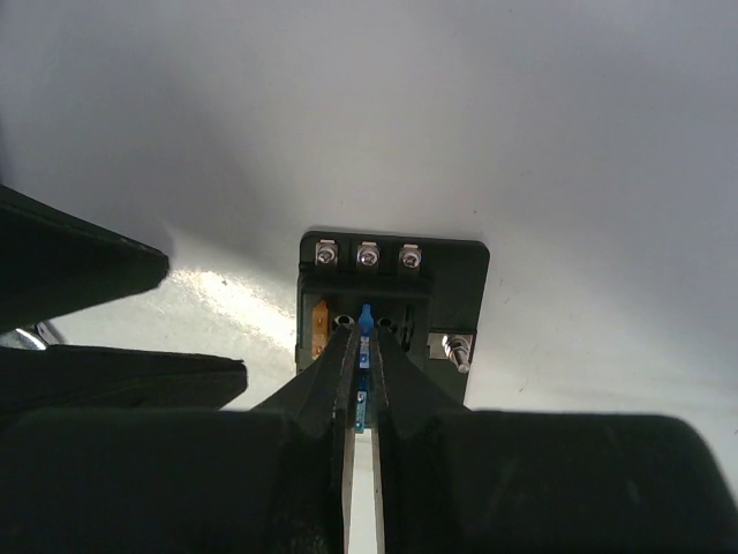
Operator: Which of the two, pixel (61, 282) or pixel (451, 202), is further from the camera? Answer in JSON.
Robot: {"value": "pixel (451, 202)"}
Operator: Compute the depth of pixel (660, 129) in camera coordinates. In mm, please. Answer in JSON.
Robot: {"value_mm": 157}
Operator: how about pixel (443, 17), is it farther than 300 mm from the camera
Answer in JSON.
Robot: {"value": false}
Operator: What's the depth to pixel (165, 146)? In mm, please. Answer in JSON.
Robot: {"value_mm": 155}
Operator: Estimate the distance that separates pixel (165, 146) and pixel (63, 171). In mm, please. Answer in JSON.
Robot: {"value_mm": 38}
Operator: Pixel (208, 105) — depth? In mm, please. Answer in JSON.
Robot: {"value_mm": 150}
